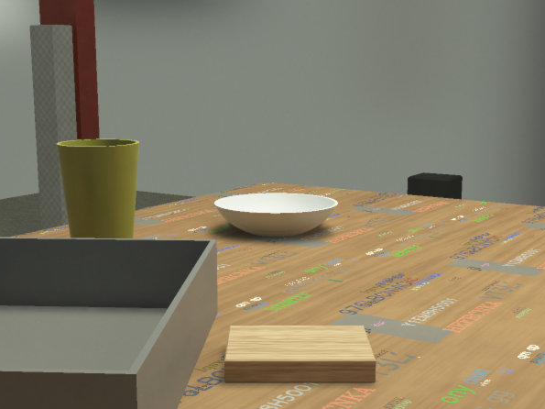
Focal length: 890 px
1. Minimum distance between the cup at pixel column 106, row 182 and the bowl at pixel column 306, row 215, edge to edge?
approximately 5 inches
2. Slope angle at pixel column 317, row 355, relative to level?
approximately 1 degree
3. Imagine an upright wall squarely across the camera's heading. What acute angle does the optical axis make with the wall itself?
approximately 81 degrees
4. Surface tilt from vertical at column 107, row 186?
approximately 5 degrees
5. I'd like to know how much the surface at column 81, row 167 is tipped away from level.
approximately 84 degrees
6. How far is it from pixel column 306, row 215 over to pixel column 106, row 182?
approximately 9 inches
